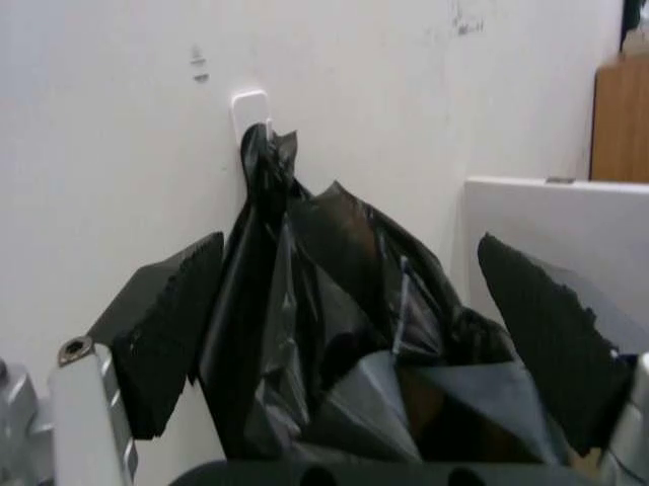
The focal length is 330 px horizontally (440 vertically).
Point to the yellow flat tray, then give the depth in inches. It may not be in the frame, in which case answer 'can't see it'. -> can't see it
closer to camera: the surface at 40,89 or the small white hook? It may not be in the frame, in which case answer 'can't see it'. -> the surface at 40,89
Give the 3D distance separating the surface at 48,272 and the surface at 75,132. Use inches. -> ~3.9 inches
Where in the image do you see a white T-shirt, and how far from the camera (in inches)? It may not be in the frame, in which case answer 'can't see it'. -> can't see it
